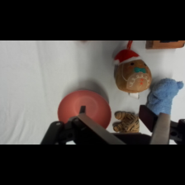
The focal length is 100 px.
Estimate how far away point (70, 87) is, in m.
0.360
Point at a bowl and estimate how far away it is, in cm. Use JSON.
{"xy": [91, 104], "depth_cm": 37.4}
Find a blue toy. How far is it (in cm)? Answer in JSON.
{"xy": [163, 97], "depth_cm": 30.3}
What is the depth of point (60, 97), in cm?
37.4
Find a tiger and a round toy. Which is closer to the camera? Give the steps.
Tiger: pixel (127, 120), depth ≈ 35.6 cm
Round toy: pixel (132, 74), depth ≈ 26.5 cm
Comparison: 26.5 < 35.6
Closer: round toy
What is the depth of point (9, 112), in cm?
40.0
